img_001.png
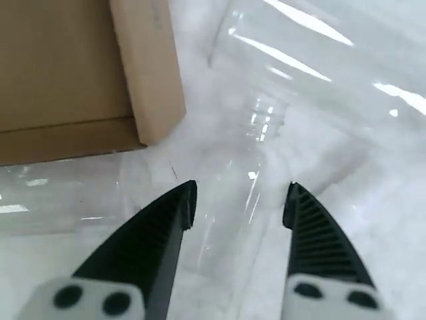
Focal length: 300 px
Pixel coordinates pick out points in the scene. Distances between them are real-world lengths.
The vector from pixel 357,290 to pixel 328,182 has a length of 3in.
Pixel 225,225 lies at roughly 6in from the camera.
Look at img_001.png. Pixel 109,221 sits 6in from the camera.
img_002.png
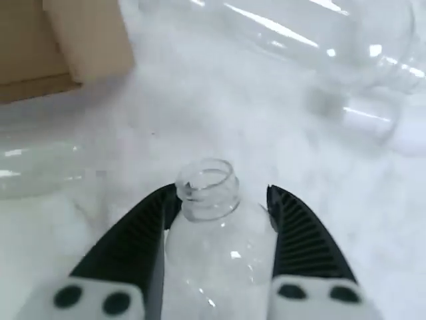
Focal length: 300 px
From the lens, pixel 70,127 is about 7in away.
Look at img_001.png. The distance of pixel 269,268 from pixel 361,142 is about 3in.
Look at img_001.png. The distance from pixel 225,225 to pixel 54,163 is 4in.
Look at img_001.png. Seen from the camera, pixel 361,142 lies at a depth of 5in.
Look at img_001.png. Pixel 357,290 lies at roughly 3in from the camera.
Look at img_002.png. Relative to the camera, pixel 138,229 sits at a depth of 4in.
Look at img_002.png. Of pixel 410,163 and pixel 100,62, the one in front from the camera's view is pixel 100,62.
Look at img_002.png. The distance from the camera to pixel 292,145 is 6in.
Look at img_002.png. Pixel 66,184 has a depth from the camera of 7in.
